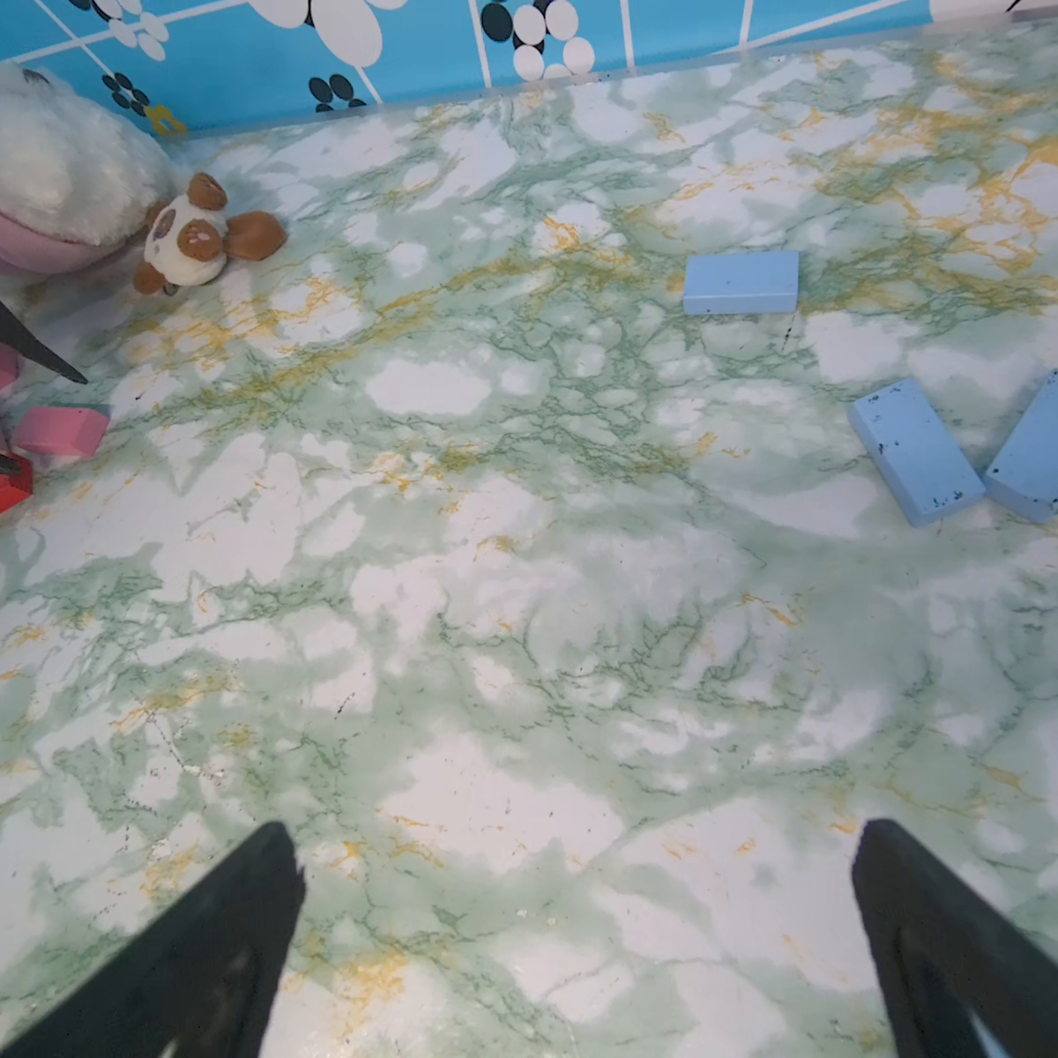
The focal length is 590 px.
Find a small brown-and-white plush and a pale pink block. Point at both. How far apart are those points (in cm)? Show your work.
Small brown-and-white plush: at (190, 236), depth ≈ 41.4 cm
Pale pink block: at (55, 431), depth ≈ 40.2 cm
Gap in the image plane ≈ 15.4 cm
Depth gap = 41.4 - 40.2 = 1.2 cm
Distance = sqrt(gap in the image plane^2 + depth gap^2) = sqrt(15.4^2 + 1.2^2) = 15.4 cm
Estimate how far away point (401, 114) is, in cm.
47.2
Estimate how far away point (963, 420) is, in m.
0.28
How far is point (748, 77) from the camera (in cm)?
39.8
